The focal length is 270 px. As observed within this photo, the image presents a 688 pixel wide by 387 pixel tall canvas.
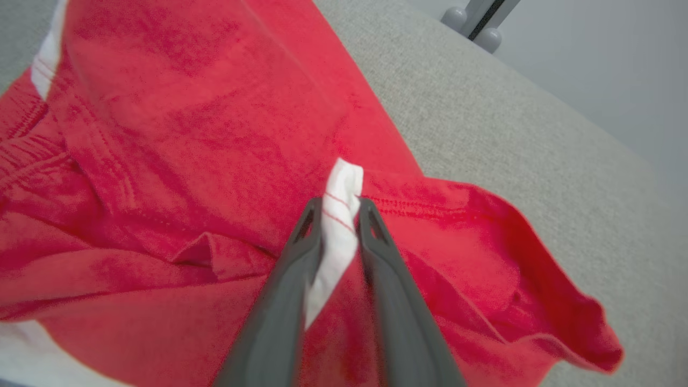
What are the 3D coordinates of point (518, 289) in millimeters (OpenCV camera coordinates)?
(83, 47, 122)

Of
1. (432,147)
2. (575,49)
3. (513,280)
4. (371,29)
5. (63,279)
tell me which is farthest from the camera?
(575,49)

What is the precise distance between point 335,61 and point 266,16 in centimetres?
3.9

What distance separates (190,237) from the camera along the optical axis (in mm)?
93

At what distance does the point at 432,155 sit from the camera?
15.8 cm

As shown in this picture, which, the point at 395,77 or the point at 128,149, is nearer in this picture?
the point at 128,149

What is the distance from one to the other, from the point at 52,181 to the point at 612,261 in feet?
0.955

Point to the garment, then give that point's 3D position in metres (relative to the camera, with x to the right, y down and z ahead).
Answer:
(214,108), at (-0.044, -0.028, 0.090)

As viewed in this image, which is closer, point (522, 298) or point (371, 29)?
point (522, 298)

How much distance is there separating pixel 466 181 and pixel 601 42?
1.419ft

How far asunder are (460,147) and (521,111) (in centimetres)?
8.0

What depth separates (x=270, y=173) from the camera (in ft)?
0.320

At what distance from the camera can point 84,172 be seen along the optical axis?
0.316ft

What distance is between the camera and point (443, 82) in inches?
7.41

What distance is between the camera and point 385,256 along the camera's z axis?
0.073 meters

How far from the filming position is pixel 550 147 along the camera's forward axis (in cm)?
19.1

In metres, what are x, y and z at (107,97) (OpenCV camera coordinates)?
(-0.078, -0.031, 0.084)

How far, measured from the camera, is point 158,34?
0.082 m
